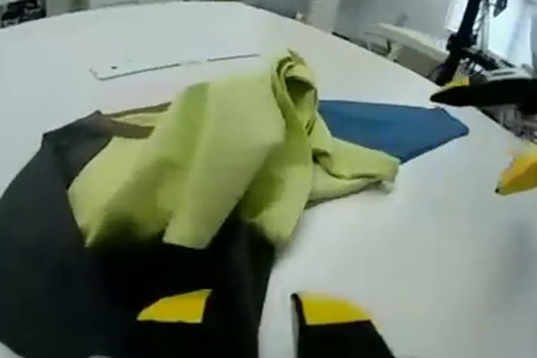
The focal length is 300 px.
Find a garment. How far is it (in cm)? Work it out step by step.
Position in the image: (241, 147)
Opposite edges: (192, 86), (252, 227)
Apparent size = sqrt((252 - 192)^2 + (227 - 86)^2) = 153 px
Physical size: about 8.9 cm
Depth = focal length * physical size / apparent size = 300 * 8.9 / 153 = 17.5 cm
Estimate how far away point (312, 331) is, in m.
0.087
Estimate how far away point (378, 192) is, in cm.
25.4
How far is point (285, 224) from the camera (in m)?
0.179
